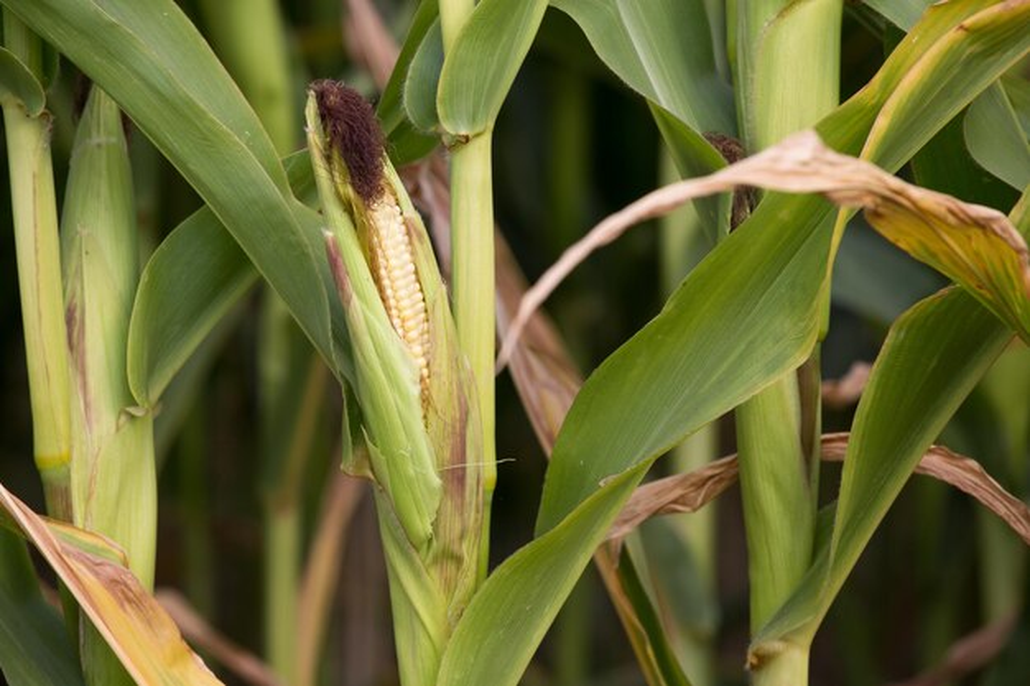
From where this photo was taken, how far away is the green stem @ [474, 292]? In cm, please. Answer in a sentence.
Answer: From the viewpoint of this photo, the green stem @ [474, 292] is 89.9 centimeters away.
Tell me how wide the green stem @ [474, 292] is. In cm, please. Answer in a sentence.
Answer: A gripper closing on the green stem @ [474, 292] needs an opening of about 1.6 centimeters.
which of the curled dry leaf @ [848, 186] and the green corn leaf @ [191, 290] does the camera see from farther away
Answer in a sentence.
Answer: Between the curled dry leaf @ [848, 186] and the green corn leaf @ [191, 290], the one lying at greater depth is the green corn leaf.
Depth estimate for the corn cob @ [377, 216], please. In cm, please. Use a full sentence.
Answer: The camera's distance to the corn cob @ [377, 216] comes out to 87.4 centimeters.
